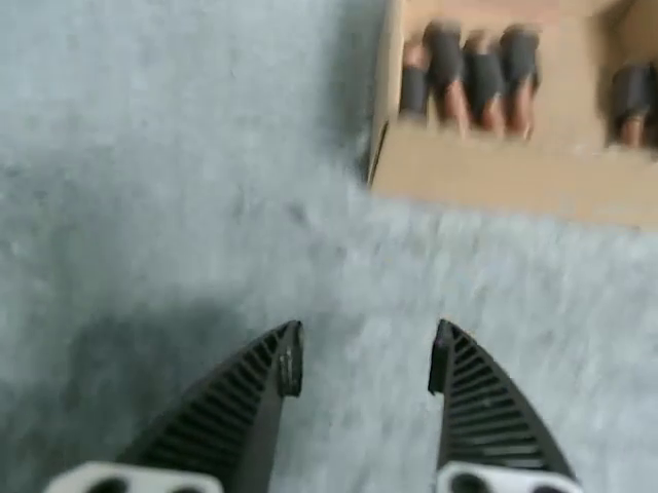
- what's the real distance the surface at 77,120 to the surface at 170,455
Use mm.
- 168 mm
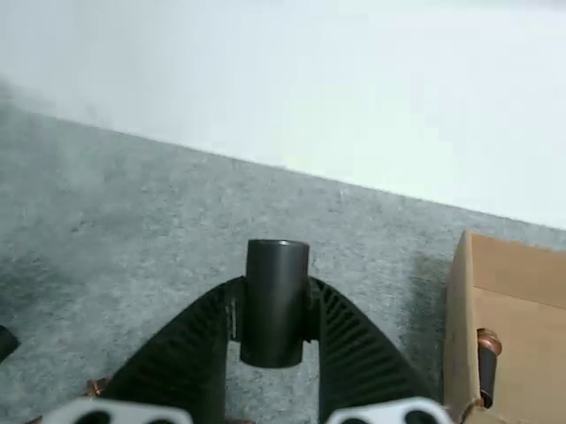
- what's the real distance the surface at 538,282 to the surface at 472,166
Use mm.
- 149 mm
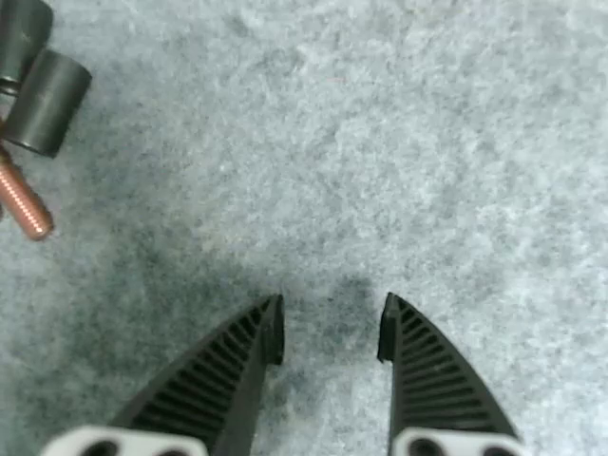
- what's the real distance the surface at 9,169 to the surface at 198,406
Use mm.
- 113 mm
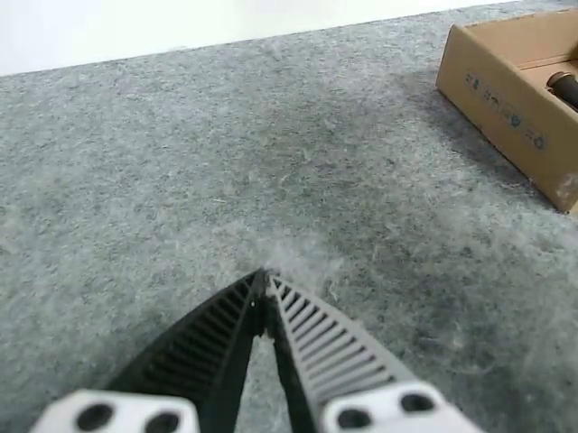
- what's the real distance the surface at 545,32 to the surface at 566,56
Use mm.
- 44 mm
